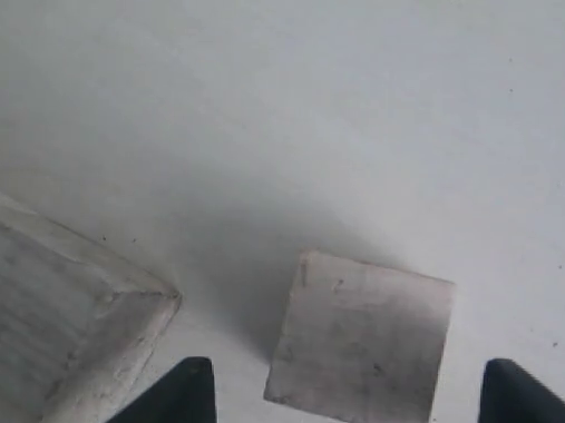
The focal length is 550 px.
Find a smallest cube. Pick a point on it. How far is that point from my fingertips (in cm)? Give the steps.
Where the fingertips would meet: pixel (353, 397), depth ~ 12.0 cm
Smallest cube: pixel (363, 334), depth ~ 13.1 cm
Forward = object depth - fingertip depth = 13.1 - 12.0 = 1.1 cm
Right of the fingertips ~ 0.3 cm
Down from the fingertips ~ -1.2 cm
Total distance = sqrt(forward**2 + right**2 + down**2) = sqrt(1.1**2 + 0.3**2 + (-1.2)**2) = 1.7 cm
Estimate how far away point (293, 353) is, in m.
0.131
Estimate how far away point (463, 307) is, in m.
0.168
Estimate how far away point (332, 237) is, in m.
0.173
